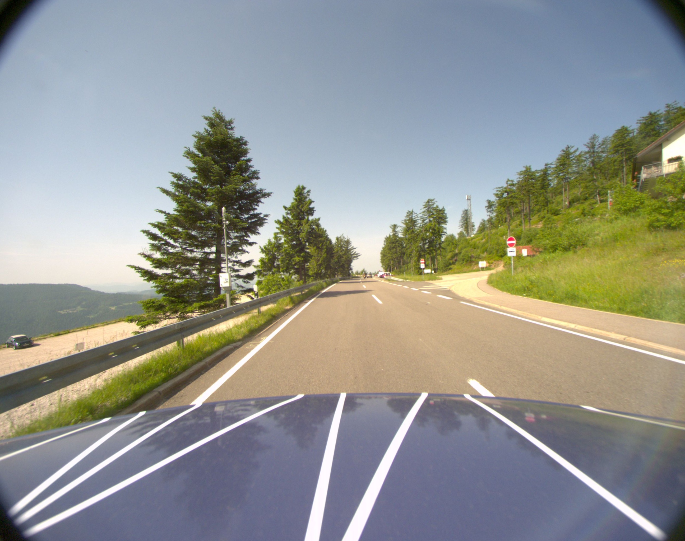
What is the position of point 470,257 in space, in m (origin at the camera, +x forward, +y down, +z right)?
(62.49, -4.06, 32.89)

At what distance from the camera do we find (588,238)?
61.3ft

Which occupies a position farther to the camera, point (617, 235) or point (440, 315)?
point (617, 235)

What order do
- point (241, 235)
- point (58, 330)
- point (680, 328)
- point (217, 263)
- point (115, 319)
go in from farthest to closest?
1. point (115, 319)
2. point (58, 330)
3. point (241, 235)
4. point (217, 263)
5. point (680, 328)

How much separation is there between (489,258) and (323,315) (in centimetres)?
6363

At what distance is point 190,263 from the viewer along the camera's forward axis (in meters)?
15.0

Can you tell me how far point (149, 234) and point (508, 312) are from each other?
52.5 feet

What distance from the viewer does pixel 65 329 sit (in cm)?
3918

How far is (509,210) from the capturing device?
64.0 m

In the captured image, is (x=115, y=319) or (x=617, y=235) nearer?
(x=617, y=235)

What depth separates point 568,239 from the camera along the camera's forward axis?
1831 cm

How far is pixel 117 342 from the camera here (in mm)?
33143

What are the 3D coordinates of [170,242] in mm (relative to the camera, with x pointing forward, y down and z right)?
(12888, -1638, -9299)

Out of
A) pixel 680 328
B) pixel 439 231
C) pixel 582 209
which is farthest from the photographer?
pixel 582 209

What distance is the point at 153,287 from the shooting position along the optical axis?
13.0 meters

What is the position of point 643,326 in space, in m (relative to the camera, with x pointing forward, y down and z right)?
(5.87, 1.30, 7.32)

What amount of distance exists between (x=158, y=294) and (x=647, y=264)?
2252 centimetres

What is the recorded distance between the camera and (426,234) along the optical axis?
64.8 m

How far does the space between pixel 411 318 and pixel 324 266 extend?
4266 cm

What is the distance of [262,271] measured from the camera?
81.0 feet

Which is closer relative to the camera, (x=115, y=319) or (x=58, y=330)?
(x=58, y=330)

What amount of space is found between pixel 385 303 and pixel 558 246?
1680 centimetres

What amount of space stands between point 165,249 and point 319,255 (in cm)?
3842
